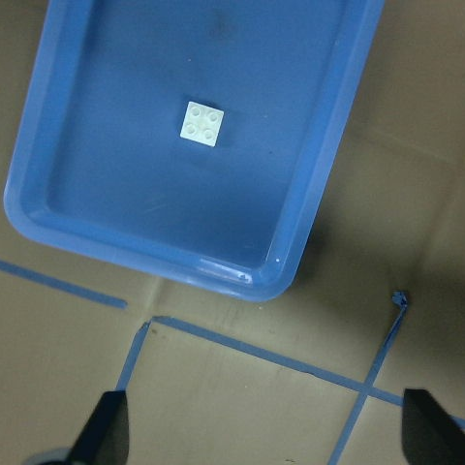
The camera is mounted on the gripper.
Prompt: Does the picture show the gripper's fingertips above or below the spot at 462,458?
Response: Above

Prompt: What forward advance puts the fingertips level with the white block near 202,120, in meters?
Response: 0.254 meters

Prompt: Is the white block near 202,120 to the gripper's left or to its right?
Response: Left

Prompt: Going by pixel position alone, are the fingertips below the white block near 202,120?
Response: Yes

